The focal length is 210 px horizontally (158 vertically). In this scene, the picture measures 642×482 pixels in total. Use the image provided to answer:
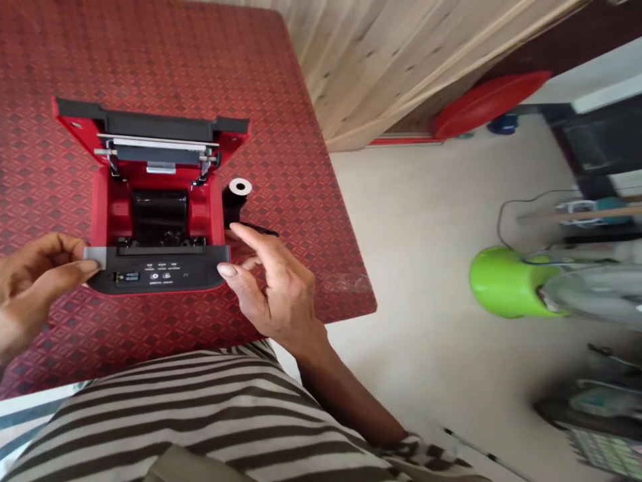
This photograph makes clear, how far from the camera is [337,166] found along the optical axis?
148.5 centimetres

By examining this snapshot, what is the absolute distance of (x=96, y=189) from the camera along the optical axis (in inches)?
4.83

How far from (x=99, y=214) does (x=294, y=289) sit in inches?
7.27

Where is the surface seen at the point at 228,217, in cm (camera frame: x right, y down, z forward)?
(-11.0, -4.2, 27.0)

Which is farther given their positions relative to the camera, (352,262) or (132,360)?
(352,262)

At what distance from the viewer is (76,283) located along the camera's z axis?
0.086 m

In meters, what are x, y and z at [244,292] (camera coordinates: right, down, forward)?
(-0.055, 0.056, 0.171)

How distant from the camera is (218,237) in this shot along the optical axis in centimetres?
19.0

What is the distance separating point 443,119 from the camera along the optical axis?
184.5 centimetres

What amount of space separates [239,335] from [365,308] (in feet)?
0.681

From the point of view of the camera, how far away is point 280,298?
0.603 ft

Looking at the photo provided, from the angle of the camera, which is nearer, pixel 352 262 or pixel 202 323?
pixel 202 323

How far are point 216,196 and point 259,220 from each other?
12.6 cm

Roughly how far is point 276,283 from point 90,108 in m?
0.202

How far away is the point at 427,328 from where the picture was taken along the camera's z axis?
1920 mm

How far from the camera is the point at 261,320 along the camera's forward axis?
0.188 meters

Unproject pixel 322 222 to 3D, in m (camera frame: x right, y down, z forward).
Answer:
(0.002, -0.040, 0.388)

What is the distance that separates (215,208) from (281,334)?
6.46 inches

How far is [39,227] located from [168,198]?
16.7 centimetres

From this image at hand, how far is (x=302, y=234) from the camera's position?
1.184 feet
